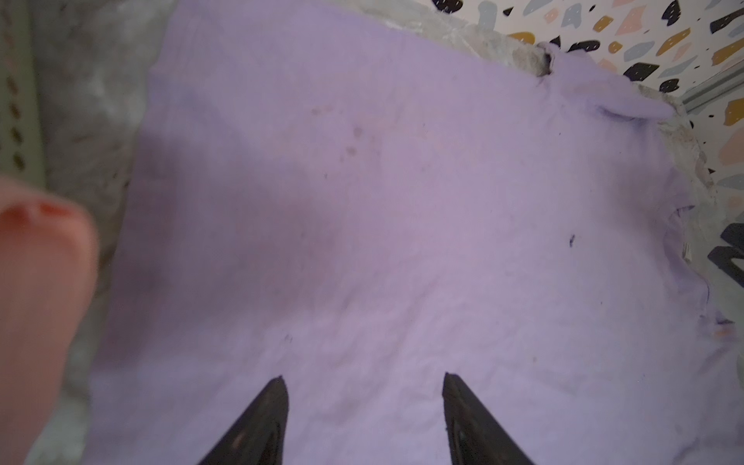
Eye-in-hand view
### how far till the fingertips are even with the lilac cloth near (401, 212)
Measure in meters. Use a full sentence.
The approach-axis offset between the TCP and the lilac cloth near (401, 212) is 0.162m.

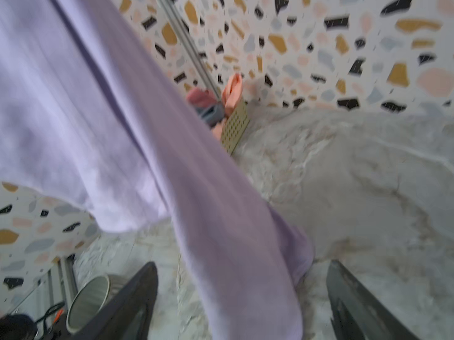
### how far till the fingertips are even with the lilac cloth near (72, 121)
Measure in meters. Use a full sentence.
The approach-axis offset between the TCP and the lilac cloth near (72, 121) is 0.055m.

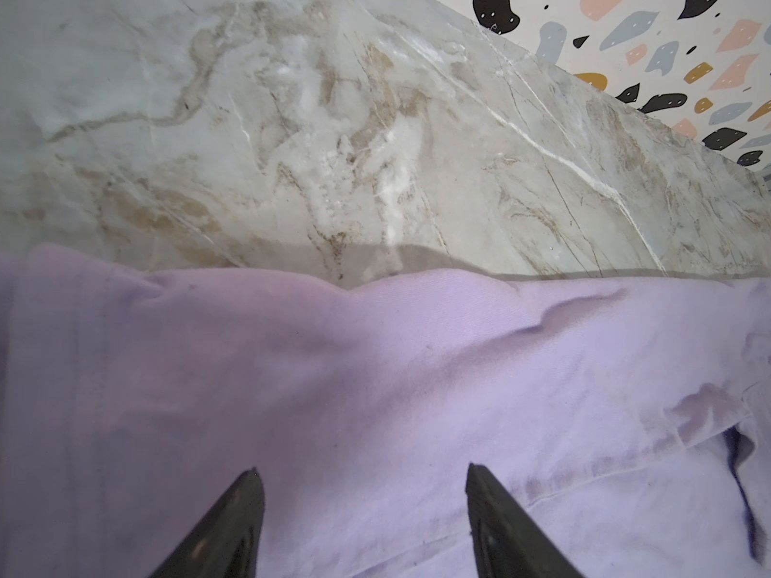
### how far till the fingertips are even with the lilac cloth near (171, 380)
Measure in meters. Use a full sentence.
The approach-axis offset between the TCP and the lilac cloth near (171, 380) is 0.028m.

